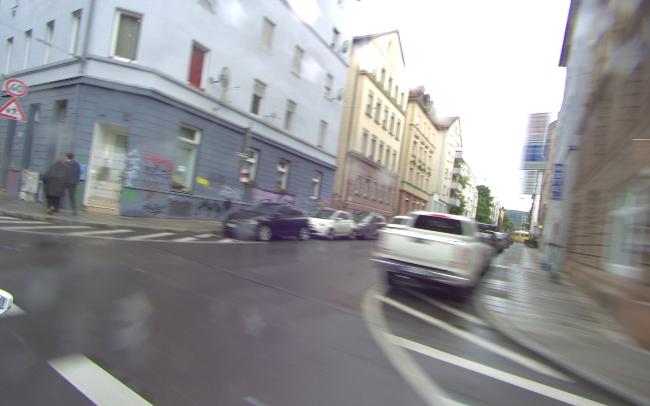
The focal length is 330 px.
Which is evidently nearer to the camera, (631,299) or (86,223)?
(631,299)

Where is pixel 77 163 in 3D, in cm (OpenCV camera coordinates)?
(-815, -152, 1094)

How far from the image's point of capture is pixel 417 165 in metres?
41.8

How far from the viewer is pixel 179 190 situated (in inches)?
556

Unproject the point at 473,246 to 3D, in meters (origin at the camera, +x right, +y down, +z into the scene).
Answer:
(3.02, 0.67, 6.85)

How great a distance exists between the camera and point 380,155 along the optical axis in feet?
105

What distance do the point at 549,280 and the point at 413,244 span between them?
26.2 ft

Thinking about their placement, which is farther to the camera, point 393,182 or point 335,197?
point 393,182

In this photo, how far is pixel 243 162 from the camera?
14.5 meters

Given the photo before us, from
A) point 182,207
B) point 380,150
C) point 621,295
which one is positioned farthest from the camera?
point 380,150

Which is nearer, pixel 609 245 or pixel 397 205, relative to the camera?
pixel 609 245

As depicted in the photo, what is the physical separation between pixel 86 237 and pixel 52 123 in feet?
24.8

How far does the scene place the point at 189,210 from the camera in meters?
14.3

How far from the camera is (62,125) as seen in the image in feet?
43.4

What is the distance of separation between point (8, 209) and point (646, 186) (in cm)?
1633

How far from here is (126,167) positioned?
40.2 ft

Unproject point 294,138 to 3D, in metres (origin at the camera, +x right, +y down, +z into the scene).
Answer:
(-1.94, -4.24, 20.12)

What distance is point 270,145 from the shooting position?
18.2 m

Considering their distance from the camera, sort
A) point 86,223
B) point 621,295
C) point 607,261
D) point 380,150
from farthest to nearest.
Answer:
point 380,150, point 86,223, point 607,261, point 621,295

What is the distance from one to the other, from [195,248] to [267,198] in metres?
9.85

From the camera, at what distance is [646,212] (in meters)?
5.77

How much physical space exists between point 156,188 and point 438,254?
11136mm

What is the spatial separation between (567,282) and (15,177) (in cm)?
2239
